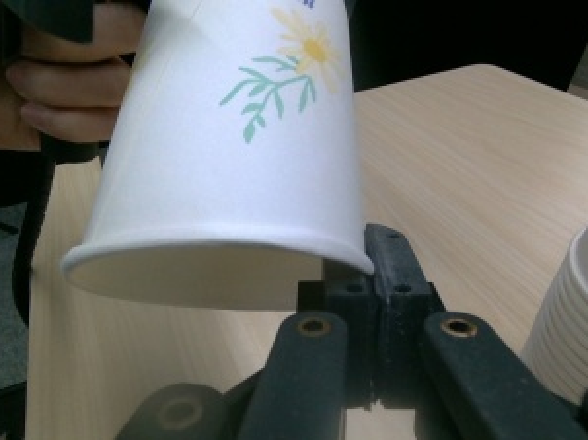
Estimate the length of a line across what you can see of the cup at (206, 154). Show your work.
Actual span ≈ 5.3 cm
Edge pixels: (108, 154), (357, 154)
Span in the image = 357 − 108 = 249 px
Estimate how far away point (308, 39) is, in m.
0.092
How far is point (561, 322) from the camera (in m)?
0.158
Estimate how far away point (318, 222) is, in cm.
8.2
